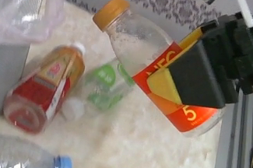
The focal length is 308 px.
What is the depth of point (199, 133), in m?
0.318
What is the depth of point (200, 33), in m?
0.321
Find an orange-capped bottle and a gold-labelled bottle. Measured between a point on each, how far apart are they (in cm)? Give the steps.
Orange-capped bottle: pixel (136, 43), depth: about 30.0 cm
Gold-labelled bottle: pixel (50, 85), depth: about 42.5 cm
Difference in the image plane: about 12.0 cm
Depth difference = 42.5 - 30.0 = 12.5 cm
Straight-line distance = sqrt(difference in the image plane^2 + depth difference^2) = sqrt(12.0^2 + 12.5^2) = 17.3 cm
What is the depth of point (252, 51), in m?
0.236
